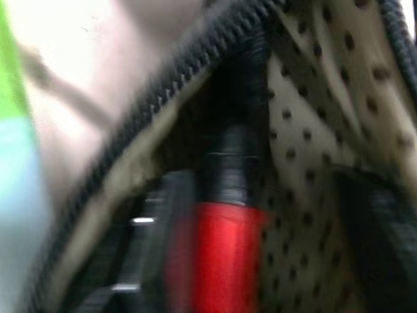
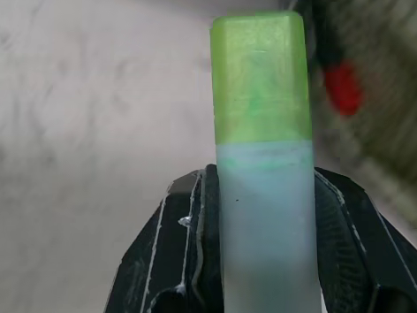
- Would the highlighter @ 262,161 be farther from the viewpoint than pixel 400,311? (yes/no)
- yes
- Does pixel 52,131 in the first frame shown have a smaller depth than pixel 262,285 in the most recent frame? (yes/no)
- no
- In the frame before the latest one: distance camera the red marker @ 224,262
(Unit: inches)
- 3.5 inches
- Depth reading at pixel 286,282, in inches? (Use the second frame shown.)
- 3.1 inches
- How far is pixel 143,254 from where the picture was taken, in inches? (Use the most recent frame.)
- 2.5 inches
